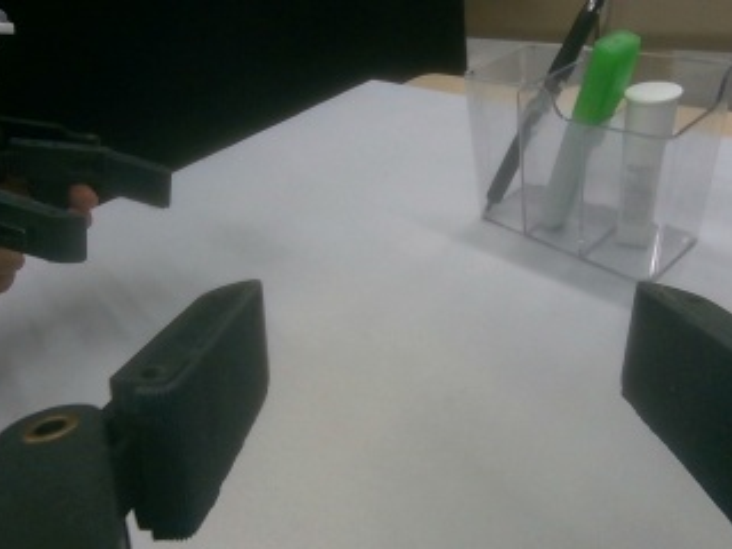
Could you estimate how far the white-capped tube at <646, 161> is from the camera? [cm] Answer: Roughly 22.4 centimetres.
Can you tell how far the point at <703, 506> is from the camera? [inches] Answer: Roughly 6.8 inches.
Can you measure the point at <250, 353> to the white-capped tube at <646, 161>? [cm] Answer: Roughly 21.5 centimetres.
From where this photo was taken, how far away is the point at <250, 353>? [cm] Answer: Roughly 8.6 centimetres.
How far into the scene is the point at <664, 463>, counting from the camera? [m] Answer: Roughly 0.187 metres.
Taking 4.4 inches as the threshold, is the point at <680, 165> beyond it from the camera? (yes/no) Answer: Yes.
